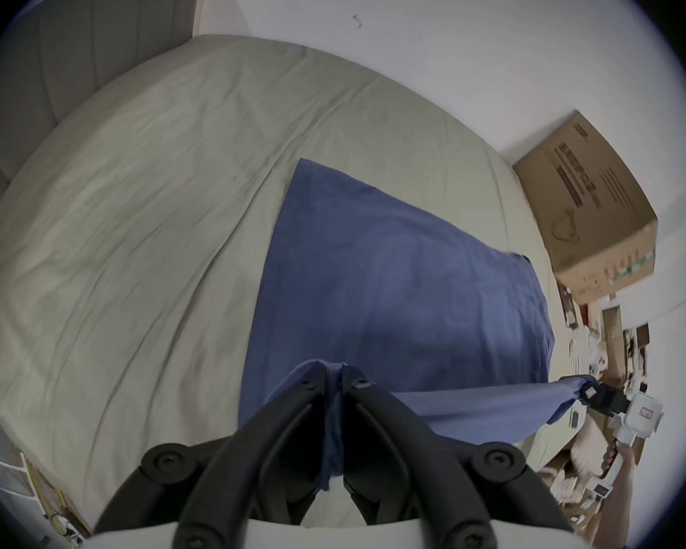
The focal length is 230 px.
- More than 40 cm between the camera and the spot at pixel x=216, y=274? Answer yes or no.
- no
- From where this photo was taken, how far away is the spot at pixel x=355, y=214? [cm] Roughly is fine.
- 28 cm
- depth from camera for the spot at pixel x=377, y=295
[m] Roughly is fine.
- 0.25 m
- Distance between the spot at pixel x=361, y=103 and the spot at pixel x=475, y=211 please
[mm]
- 350 mm
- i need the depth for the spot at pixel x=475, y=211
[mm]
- 426 mm
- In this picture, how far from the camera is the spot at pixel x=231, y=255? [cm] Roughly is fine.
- 20 cm
